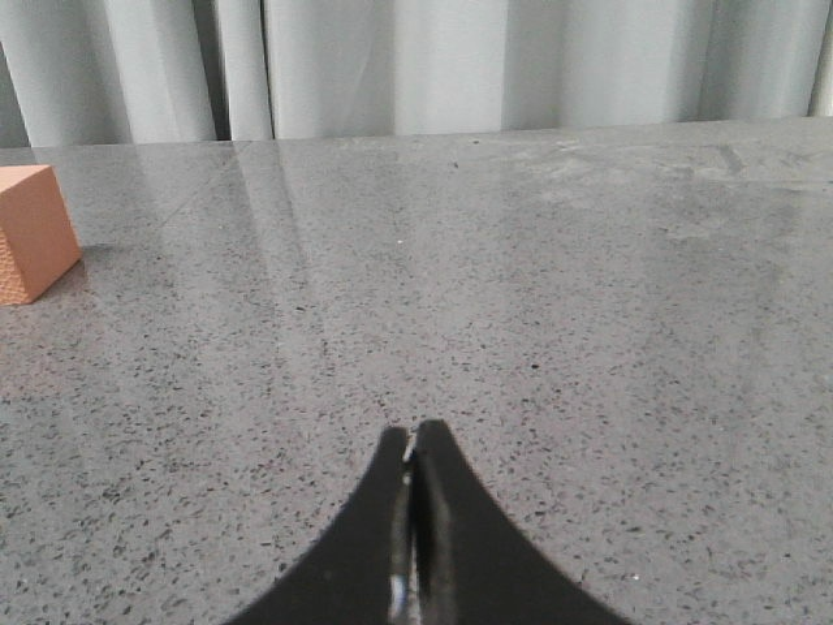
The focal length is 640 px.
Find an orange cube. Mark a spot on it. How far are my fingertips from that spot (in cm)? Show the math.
Where the fingertips would meet: at (428, 473), depth: about 11.7 cm
Orange cube: at (39, 246), depth: about 36.0 cm
Forward = object depth - fingertip depth = 36.0 - 11.7 = 24.3 cm
Right of the fingertips: about -21.0 cm
Down from the fingertips: about -6.0 cm
Straight-line distance = sqrt(forward^2 + right^2 + down^2) = sqrt(24.3^2 + (-21.0)^2 + (-6.0)^2) = 32.7 cm
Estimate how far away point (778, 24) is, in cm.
59.1
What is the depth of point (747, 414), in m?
0.243
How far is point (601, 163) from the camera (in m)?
0.530
